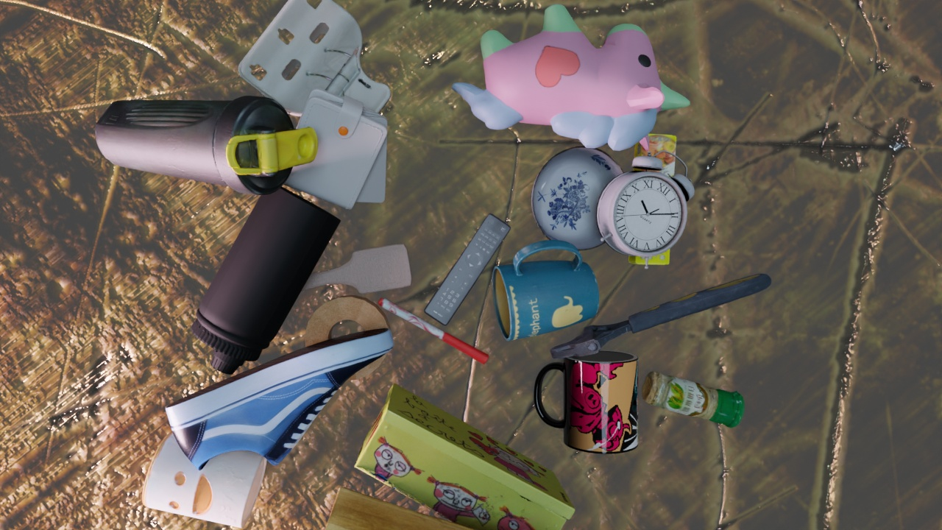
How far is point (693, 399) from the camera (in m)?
0.758
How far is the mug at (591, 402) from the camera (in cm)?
76.0
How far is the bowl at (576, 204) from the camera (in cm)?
75.6
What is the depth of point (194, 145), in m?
0.631
